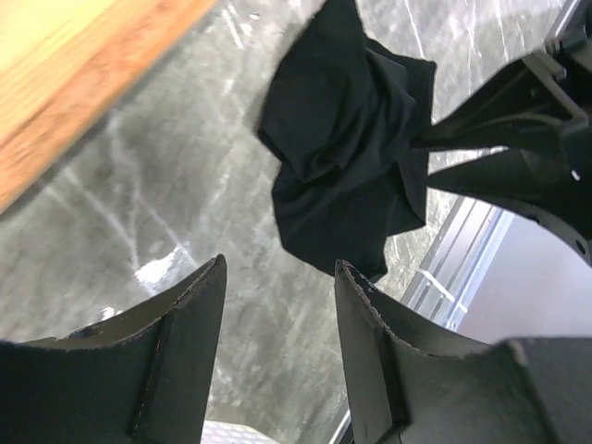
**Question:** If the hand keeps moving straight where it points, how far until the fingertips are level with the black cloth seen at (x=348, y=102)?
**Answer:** About 12 cm, forward only.

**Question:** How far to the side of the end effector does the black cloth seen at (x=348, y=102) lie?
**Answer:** 4 cm right.

